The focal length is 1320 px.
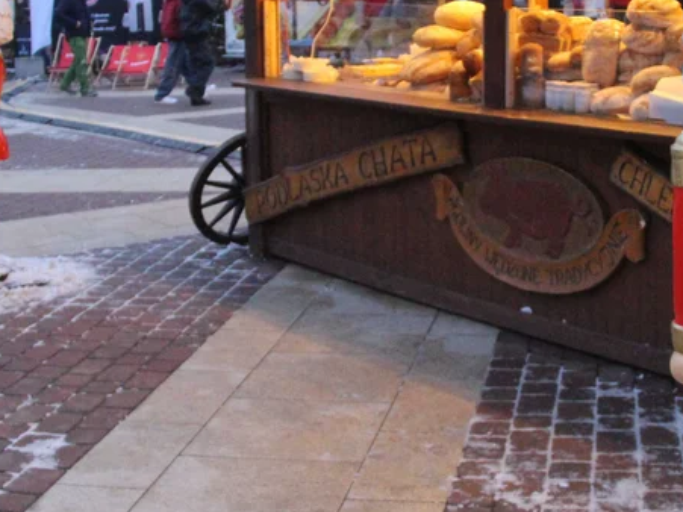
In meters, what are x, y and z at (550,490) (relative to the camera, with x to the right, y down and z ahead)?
(0.77, 0.86, 4.88)

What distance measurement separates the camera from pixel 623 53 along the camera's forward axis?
660 cm

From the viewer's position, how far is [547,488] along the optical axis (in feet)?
16.1

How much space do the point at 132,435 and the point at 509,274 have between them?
2.14 metres

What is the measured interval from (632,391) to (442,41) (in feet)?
9.63

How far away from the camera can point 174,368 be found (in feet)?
21.6

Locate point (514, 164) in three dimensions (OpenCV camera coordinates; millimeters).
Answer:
(870, -461, 6610)

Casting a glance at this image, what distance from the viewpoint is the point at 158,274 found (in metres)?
8.58

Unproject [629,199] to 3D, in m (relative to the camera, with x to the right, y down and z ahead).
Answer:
(1.32, -0.26, 6.00)

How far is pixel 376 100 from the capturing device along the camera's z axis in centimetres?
732

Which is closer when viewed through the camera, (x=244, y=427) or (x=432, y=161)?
(x=244, y=427)

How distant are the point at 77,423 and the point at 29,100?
15164mm

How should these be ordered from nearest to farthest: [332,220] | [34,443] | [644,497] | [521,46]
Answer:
1. [644,497]
2. [34,443]
3. [521,46]
4. [332,220]

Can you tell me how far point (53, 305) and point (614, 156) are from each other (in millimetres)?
3522

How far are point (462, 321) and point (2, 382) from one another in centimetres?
240

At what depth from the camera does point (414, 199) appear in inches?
291

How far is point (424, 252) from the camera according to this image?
24.3ft

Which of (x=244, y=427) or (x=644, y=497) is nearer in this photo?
(x=644, y=497)

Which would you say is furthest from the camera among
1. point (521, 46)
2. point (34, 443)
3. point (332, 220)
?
point (332, 220)

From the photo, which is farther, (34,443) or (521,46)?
(521,46)

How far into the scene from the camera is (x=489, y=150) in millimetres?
6808

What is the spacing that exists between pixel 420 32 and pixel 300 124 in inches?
37.4

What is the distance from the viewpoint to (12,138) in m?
16.3
